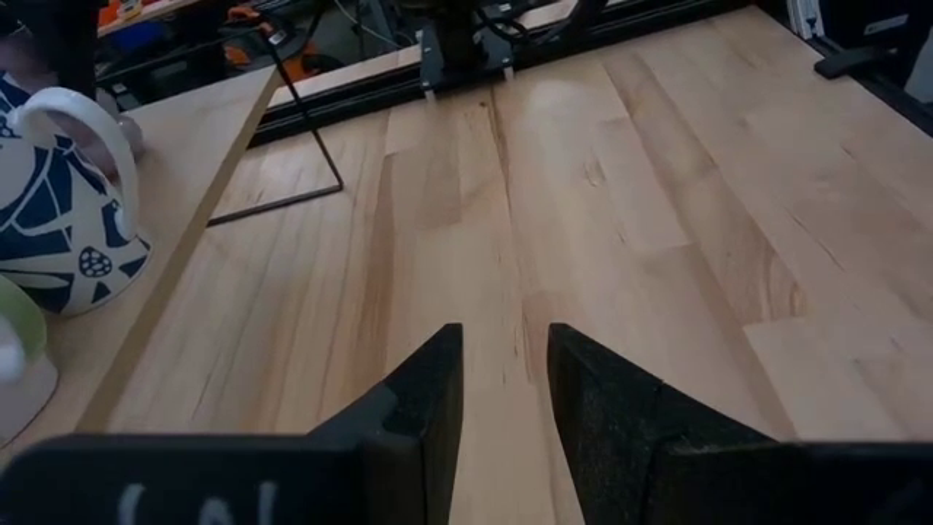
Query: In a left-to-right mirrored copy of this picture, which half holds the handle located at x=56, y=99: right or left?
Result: Right
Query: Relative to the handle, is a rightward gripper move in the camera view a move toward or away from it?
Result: Away from
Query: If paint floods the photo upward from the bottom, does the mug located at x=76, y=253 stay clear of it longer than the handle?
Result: No
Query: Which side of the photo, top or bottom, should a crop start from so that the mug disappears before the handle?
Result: Bottom
